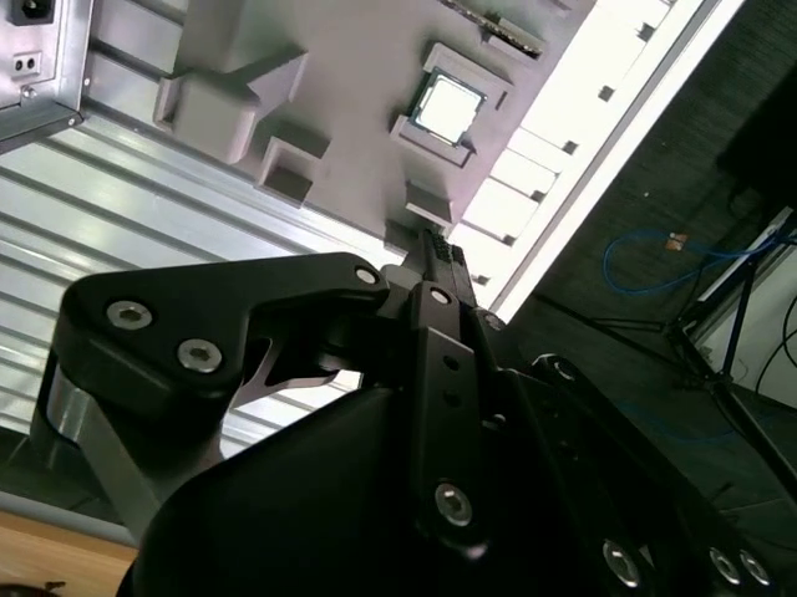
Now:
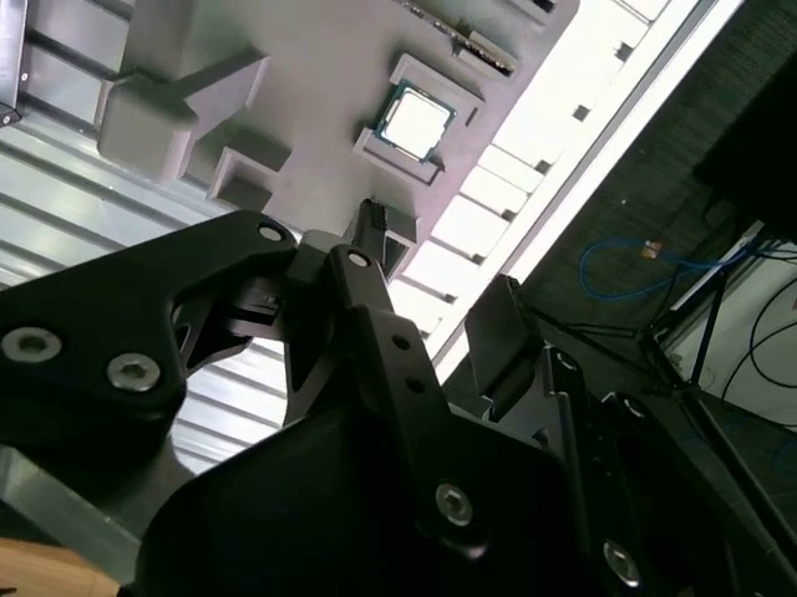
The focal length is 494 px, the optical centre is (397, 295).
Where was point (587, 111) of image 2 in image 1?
[611, 91]
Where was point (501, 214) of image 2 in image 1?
[530, 195]
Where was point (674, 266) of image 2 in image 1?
[701, 257]
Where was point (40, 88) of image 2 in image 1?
[100, 92]
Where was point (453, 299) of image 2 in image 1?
[486, 280]
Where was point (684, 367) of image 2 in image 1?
[714, 359]
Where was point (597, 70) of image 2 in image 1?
[620, 50]
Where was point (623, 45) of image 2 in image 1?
[645, 26]
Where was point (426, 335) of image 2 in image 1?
hidden
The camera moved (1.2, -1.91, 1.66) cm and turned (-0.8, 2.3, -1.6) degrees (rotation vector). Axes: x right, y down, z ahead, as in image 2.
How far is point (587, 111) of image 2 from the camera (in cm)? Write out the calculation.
In image 1: (611, 91)
Lens distortion: small
Without the rotation = (611, 91) rotated by (0.8, -2.3, 1.6) degrees = (595, 92)
Disparity in y = 92 - 111 = -19 px
Pixels from centre = 92 - 295 = -203 px
Depth = (focal length * move down - pixels from centre * move ahead) / disparity = (494 * (-1.91) - (-203) * 1.66) / (-19) = (-943.54 - (-336.98)) / (-19) = -606.56 / (-19) = 31.9 cm
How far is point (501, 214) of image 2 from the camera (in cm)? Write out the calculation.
In image 1: (530, 195)
Lens distortion: small
Without the rotation = (530, 195) rotated by (0.8, -2.3, 1.6) degrees = (512, 192)
Disparity in y = 192 - 214 = -22 px
Pixels from centre = 192 - 295 = -103 px
Depth = (focal length * move down - pixels from centre * move ahead) / disparity = (494 * (-1.91) - (-103) * 1.66) / (-22) = (-943.54 - (-170.98)) / (-22) = -772.56 / (-22) = 35.1 cm
